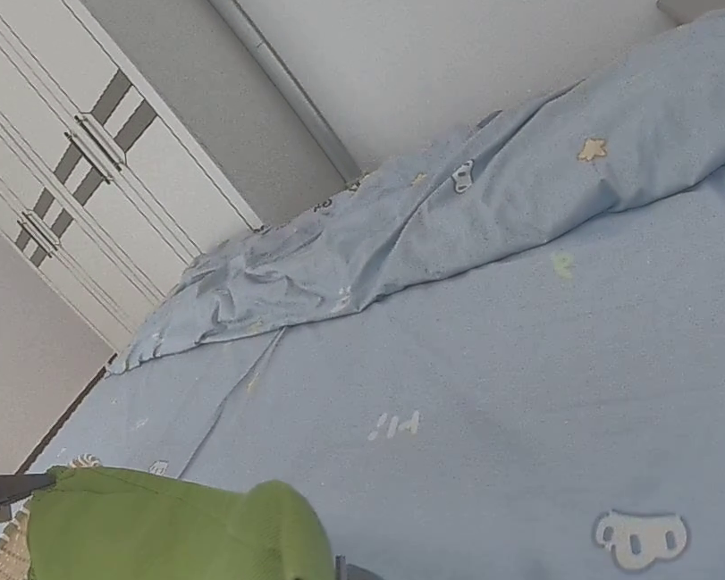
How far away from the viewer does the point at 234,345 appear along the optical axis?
2.649 ft

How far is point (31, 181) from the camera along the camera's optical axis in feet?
5.474

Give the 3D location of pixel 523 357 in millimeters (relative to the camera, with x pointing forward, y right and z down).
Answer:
(378, 136, 55)

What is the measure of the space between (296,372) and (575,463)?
390 millimetres

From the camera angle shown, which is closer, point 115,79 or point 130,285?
point 115,79

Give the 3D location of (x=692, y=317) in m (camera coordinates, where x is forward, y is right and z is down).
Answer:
(0.304, 0.243, 0.015)

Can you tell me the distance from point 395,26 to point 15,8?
122.2cm

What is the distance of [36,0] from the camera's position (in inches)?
43.18

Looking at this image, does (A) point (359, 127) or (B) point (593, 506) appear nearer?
(B) point (593, 506)

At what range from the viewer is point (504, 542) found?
0.256 metres

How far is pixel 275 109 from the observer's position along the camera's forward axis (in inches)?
63.02

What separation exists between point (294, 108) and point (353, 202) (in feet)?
3.283

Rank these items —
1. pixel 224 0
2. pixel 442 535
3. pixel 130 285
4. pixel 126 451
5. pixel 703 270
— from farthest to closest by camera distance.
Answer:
pixel 130 285 → pixel 224 0 → pixel 126 451 → pixel 703 270 → pixel 442 535

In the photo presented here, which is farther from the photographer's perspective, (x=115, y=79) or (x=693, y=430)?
(x=115, y=79)

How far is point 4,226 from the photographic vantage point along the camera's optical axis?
6.505 feet

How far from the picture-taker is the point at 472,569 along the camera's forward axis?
0.826 ft

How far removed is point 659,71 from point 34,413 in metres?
3.752

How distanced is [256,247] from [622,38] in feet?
3.827

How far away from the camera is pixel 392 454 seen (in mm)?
376

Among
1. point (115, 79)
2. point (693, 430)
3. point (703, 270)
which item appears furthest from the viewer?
point (115, 79)

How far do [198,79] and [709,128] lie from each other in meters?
1.374

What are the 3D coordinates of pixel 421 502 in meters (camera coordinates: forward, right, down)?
(0.317, 0.045, 0.154)

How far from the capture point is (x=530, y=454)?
0.299 meters
